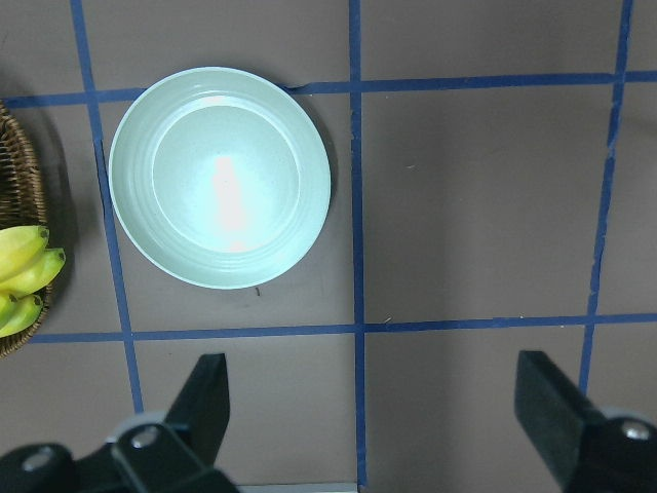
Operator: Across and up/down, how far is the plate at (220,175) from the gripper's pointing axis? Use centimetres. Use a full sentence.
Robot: To line the gripper up with the plate at (220,175) in its own frame, it should move 13cm to the left and 4cm up.
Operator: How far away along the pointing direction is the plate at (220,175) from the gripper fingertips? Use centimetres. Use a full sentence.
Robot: The remaining forward travel before the fingers are even with the plate at (220,175) is 30cm.
